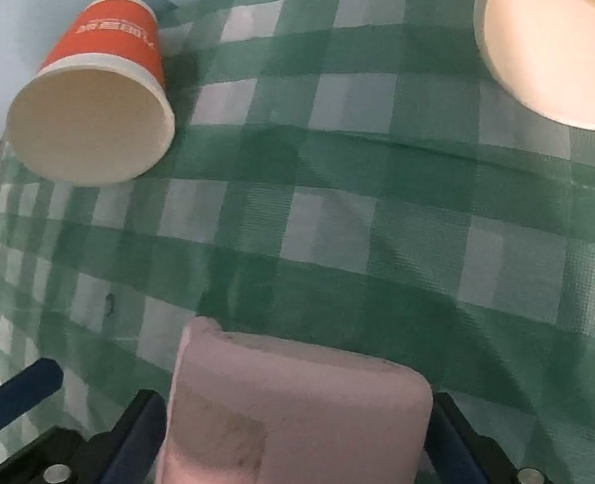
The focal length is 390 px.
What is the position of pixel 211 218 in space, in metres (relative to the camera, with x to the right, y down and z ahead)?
(-0.039, -0.011, 0.173)

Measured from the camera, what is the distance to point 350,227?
0.143m

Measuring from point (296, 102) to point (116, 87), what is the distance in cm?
8.3

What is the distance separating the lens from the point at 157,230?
188mm

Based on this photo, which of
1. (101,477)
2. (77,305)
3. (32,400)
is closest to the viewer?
(101,477)

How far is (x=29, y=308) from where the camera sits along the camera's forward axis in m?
0.241

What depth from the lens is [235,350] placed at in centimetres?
7.9

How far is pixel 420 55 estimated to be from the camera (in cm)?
14.6

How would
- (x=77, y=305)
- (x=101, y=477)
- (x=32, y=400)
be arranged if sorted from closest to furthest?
(x=101, y=477) < (x=32, y=400) < (x=77, y=305)

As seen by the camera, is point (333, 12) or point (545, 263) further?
point (333, 12)

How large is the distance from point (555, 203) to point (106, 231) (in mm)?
223

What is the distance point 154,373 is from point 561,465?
0.579 ft

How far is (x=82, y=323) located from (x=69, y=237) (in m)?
0.063

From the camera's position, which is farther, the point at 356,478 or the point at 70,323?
the point at 70,323

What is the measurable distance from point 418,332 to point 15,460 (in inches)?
5.31

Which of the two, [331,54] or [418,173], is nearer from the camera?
[418,173]

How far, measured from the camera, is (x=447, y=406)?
95 mm

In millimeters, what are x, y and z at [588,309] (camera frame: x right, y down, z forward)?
(95, 18, 99)

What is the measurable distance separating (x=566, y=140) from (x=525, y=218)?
36 mm

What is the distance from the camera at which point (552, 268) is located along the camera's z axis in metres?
0.107

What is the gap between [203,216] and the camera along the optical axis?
0.576 feet

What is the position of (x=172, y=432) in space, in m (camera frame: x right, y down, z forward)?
(-0.030, 0.045, 0.081)

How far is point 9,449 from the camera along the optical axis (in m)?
0.235
